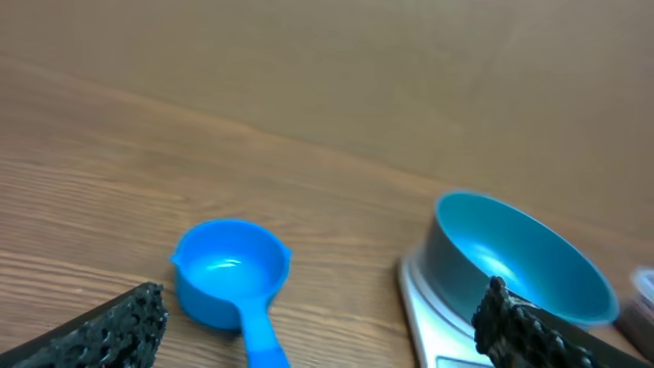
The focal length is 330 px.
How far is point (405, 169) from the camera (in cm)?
65.7
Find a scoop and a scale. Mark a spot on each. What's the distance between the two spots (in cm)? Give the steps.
Scoop: pixel (230, 260), depth ≈ 30.4 cm
Scale: pixel (441, 331), depth ≈ 30.1 cm
Offset across the image ≈ 20.4 cm
Depth offset = 30.4 − 30.1 = 0.3 cm
Straight-line distance = √(offset across the image² + depth offset²) = √(20.4² + 0.3²) = 20.4 cm
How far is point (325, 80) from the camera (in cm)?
57.1
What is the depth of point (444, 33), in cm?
54.3
